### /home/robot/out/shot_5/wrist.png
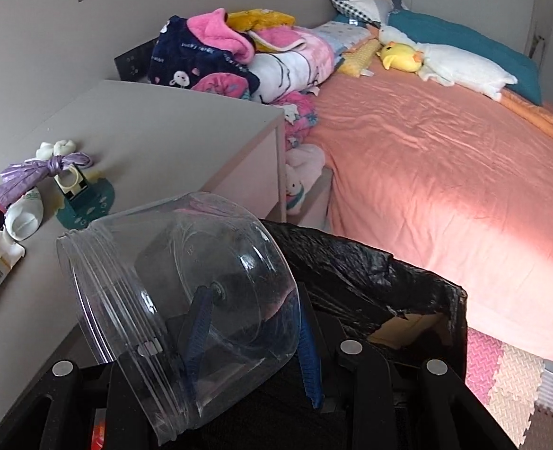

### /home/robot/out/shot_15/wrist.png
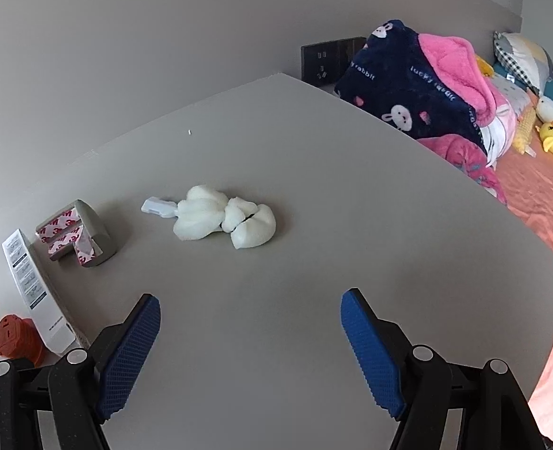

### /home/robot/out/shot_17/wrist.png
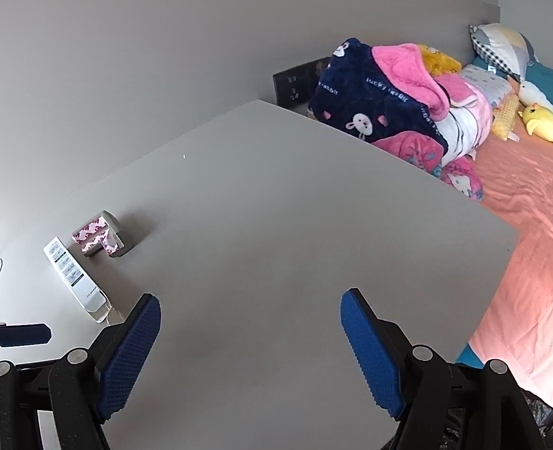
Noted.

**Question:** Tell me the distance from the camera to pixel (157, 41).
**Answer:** roughly 35.2 centimeters

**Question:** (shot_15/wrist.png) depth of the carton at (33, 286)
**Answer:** roughly 16.3 centimeters

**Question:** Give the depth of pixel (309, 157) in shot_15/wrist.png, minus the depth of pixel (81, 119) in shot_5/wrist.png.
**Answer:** -14.9 centimeters

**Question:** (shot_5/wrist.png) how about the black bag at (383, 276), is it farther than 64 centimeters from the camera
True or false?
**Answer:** false

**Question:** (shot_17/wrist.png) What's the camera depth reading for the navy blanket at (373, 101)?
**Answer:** roughly 47.4 centimeters

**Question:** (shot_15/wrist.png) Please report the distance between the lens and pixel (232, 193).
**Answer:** roughly 25.4 centimeters

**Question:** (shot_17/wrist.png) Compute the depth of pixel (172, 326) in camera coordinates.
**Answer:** roughly 23.5 centimeters

